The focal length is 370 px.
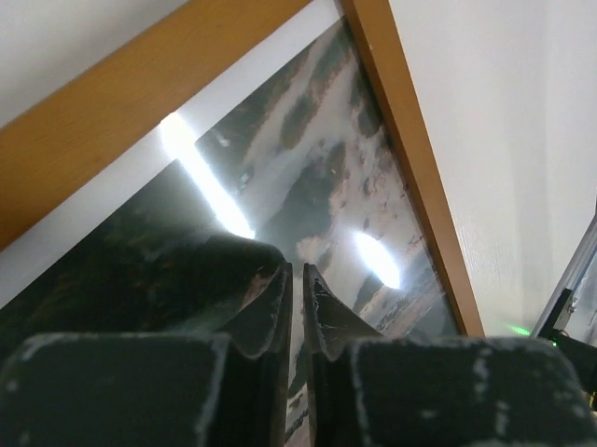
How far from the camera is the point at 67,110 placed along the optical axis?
3.36 inches

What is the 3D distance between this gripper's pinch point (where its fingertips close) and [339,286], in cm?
3.9

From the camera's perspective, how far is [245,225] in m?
0.130

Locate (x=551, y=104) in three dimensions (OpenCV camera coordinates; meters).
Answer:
(0.237, -0.111, 0.332)

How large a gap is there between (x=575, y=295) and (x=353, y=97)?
0.615 meters

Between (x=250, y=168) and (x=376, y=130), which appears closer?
(x=250, y=168)

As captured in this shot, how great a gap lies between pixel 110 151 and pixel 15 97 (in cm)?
2.2

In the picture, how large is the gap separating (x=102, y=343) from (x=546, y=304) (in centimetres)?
60.5

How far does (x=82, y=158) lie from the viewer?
0.295 ft

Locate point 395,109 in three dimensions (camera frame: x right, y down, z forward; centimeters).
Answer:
(4.5, -5.3, 16.7)

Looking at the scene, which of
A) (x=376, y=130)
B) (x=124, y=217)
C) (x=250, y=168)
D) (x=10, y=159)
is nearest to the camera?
(x=10, y=159)

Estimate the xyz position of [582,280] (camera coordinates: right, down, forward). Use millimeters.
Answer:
(477, 97, 594)

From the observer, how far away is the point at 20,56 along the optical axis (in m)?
0.081

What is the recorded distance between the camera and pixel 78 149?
8.9 cm

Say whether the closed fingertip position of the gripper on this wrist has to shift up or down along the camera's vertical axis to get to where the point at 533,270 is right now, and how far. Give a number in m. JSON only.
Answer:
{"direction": "down", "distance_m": 0.038}

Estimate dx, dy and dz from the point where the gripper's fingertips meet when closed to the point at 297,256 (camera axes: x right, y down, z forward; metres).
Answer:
(0.001, -0.004, 0.003)

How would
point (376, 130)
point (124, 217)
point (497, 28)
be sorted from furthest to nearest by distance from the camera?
point (497, 28)
point (376, 130)
point (124, 217)

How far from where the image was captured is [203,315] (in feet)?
0.417

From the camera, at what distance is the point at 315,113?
0.139 m

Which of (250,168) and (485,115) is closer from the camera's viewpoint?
(250,168)

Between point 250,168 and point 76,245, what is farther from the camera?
point 250,168

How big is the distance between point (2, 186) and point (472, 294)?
301mm

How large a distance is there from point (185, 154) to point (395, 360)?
0.094 m

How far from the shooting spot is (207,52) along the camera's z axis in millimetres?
104

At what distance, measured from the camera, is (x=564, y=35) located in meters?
0.313

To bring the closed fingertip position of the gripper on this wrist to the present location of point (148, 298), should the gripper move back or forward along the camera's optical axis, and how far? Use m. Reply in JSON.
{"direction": "back", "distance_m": 0.037}

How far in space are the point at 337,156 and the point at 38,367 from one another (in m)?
0.134
